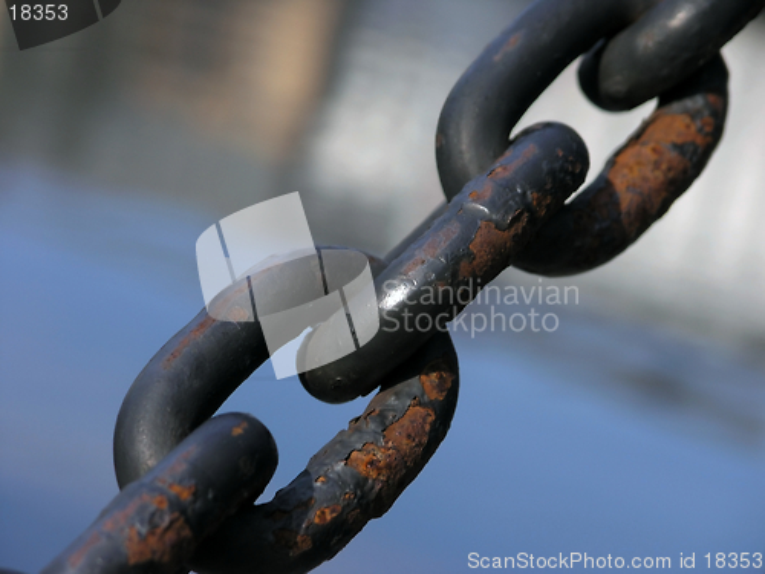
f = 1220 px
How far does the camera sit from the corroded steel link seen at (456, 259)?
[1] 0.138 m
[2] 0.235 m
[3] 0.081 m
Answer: 2
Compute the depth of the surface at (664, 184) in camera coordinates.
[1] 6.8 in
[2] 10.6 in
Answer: 2
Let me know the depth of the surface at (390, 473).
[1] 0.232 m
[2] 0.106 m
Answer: 1
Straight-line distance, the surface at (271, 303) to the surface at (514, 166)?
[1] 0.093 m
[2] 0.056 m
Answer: 2
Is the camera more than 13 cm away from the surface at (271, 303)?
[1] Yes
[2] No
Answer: 1
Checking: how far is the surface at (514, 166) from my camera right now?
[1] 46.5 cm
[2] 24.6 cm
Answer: 2
